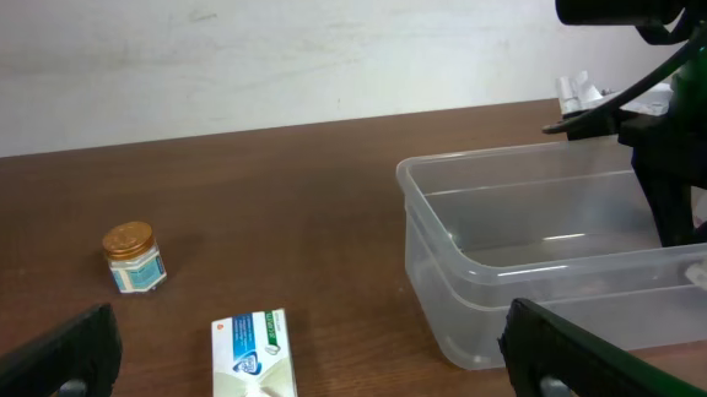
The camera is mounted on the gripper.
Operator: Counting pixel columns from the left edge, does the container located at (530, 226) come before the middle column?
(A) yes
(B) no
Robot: B
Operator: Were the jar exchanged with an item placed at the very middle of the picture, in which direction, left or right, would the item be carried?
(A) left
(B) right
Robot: A
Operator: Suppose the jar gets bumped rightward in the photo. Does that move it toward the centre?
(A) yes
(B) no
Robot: A
